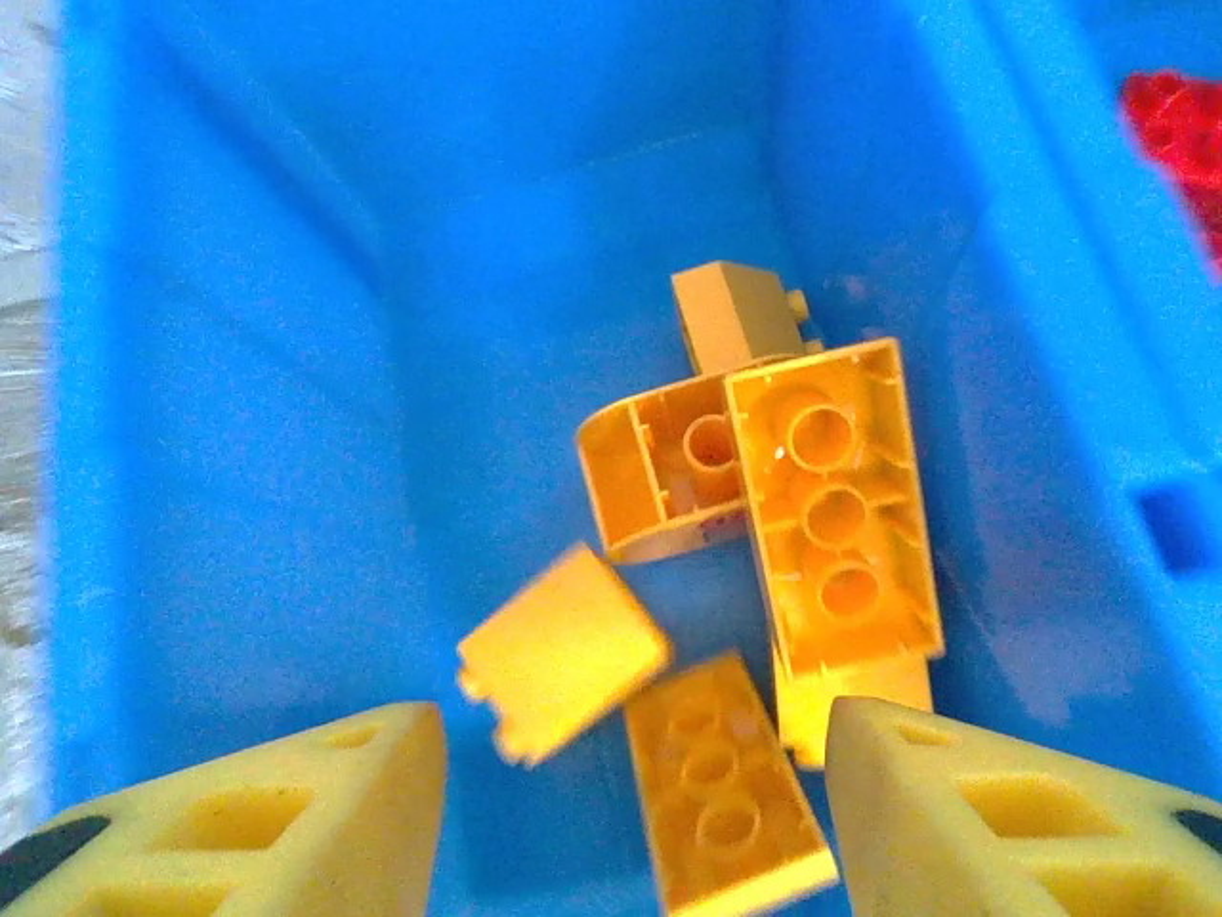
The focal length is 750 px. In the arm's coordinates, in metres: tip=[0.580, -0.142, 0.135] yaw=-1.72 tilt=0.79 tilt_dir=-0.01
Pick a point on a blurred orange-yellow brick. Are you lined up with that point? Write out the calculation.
Blurred orange-yellow brick: at (558, 652)
Spot straight below the gripper: (679, 732)
Error right in the picture ≈ -0.026 m
Error up in the picture ≈ 0.017 m
Picture right, in the arm's axes = (cos(yaw), sin(yaw)) = (cos(-1.72), sin(-1.72)) = (-0.149, -0.989)
Picture up, in the arm's axes = (-sin(yaw), cos(yaw)) = (0.989, -0.149)
Move = error right · picture right + error up · picture up = -0.026 · (-0.149, -0.989) + 0.017 · (0.989, -0.149) = (0.021, 0.023) m
Goal = tip + move = (0.580, -0.142) + (0.021, 0.023) = (0.601, -0.119) m
Distance to move = √(0.021² + 0.023²) = 0.031 m
Lined up (within 0.02 m)? 0.031 ≥ 0.02, so no
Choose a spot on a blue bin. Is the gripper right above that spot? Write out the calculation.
Blue bin: at (231, 383)
Spot straight below the gripper: (679, 732)
Error right in the picture ≈ -0.083 m
Error up in the picture ≈ 0.065 m
Picture right, in the arm's axes = (cos(yaw), sin(yaw)) = (cos(-1.72), sin(-1.72)) = (-0.149, -0.989)
Picture up, in the arm's axes = (-sin(yaw), cos(yaw)) = (0.989, -0.149)
Move = error right · picture right + error up · picture up = -0.083 · (-0.149, -0.989) + 0.065 · (0.989, -0.149) = (0.077, 0.072) m
Goal = tip + move = (0.580, -0.142) + (0.077, 0.072) = (0.657, -0.070) m
Distance to move = √(0.077² + 0.072²) = 0.105 m
Lined up (within 0.02 m)? 0.105 ≥ 0.02, so no
